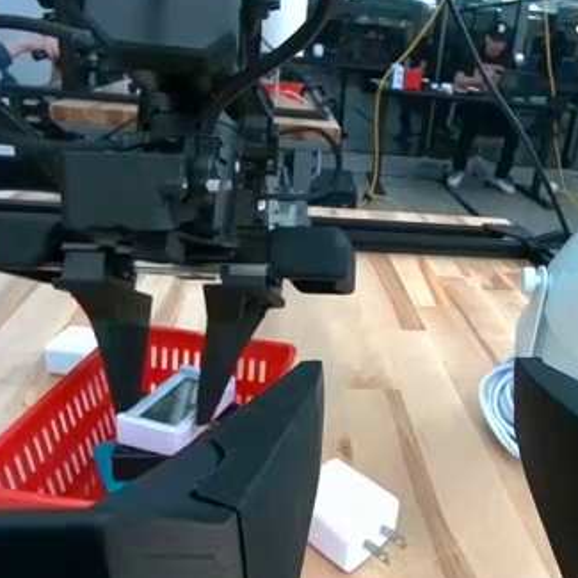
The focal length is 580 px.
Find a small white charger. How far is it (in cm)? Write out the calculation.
Pixel: (356, 507)
Endpoints: (329, 558), (378, 484)
Apparent size = sqrt((378 - 329)^2 + (558 - 484)^2) = 89 px
Physical size: about 4.2 cm
Distance from the camera = focal length * physical size / apparent size = 580 * 4.2 / 89 = 27.4 cm
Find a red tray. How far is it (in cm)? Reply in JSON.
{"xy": [32, 472], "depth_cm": 27.7}
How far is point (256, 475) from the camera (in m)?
0.07
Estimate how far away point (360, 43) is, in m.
4.05
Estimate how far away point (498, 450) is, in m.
0.38
